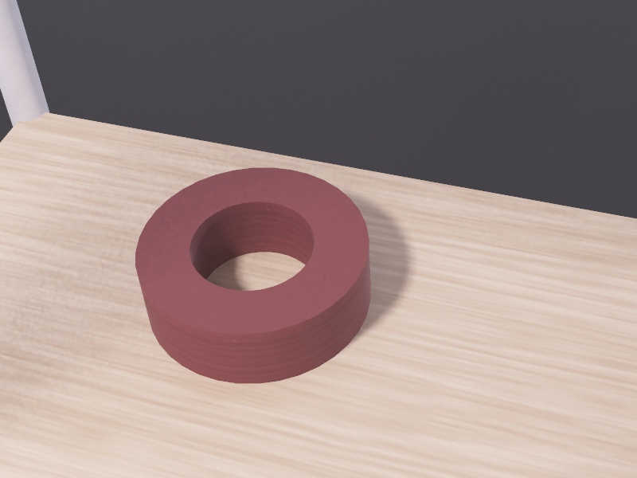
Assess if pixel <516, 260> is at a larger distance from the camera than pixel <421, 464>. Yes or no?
yes
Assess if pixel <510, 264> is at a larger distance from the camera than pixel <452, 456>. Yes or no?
yes
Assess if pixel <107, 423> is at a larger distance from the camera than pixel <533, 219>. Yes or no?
no
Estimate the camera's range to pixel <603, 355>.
approximately 0.268m
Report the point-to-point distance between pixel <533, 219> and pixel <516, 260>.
approximately 0.017m
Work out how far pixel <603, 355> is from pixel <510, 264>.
approximately 0.038m
